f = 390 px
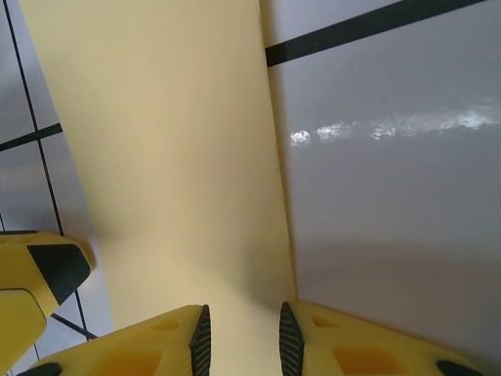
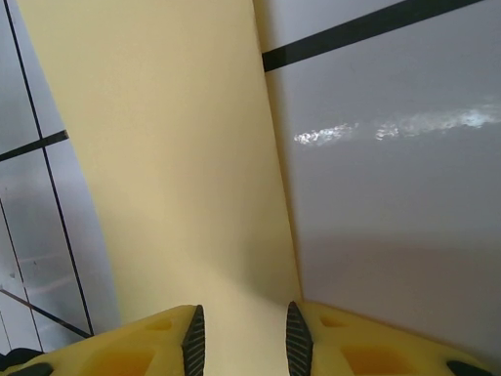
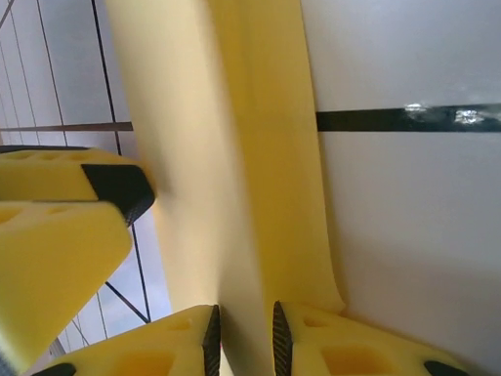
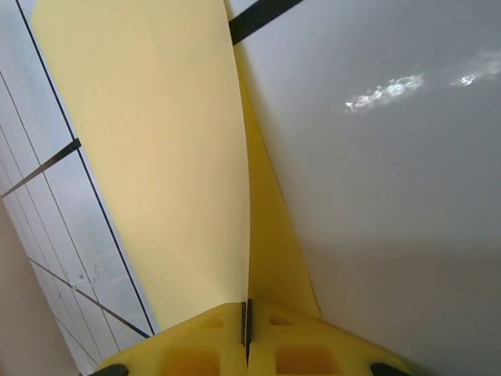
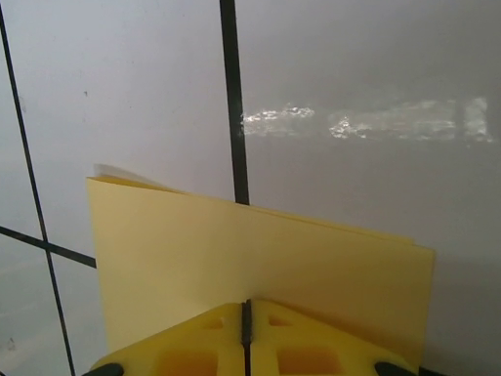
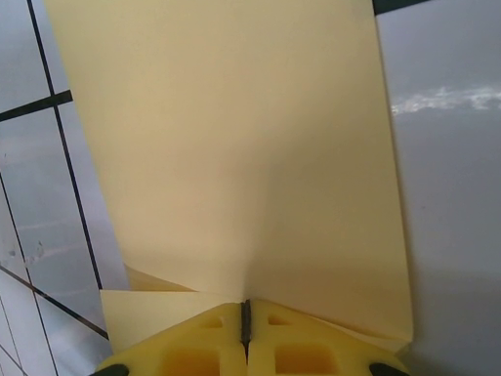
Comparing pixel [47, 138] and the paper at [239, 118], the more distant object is pixel [47, 138].
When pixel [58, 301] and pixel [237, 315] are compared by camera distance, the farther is pixel [58, 301].
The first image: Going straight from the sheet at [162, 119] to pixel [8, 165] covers 155 millimeters.
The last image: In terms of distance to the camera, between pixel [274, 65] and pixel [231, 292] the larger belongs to pixel [231, 292].
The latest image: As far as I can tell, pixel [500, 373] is 60 millimeters from the camera.
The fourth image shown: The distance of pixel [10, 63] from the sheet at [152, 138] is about 156 millimeters.
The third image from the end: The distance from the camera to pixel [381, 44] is 48 millimeters.
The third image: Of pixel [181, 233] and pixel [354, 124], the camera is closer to pixel [354, 124].
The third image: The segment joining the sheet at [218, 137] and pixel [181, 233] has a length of 55 millimeters.
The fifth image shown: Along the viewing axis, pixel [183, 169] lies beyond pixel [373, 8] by 34 millimeters.
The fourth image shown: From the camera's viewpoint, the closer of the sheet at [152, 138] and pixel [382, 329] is pixel [382, 329].
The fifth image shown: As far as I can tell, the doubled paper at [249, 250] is 90 millimeters from the camera.
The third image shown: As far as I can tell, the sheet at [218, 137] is 89 millimeters from the camera.
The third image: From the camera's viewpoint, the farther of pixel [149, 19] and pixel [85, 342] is pixel [85, 342].
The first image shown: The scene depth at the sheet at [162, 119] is 109 millimeters.
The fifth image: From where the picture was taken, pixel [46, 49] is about 118 millimeters away.
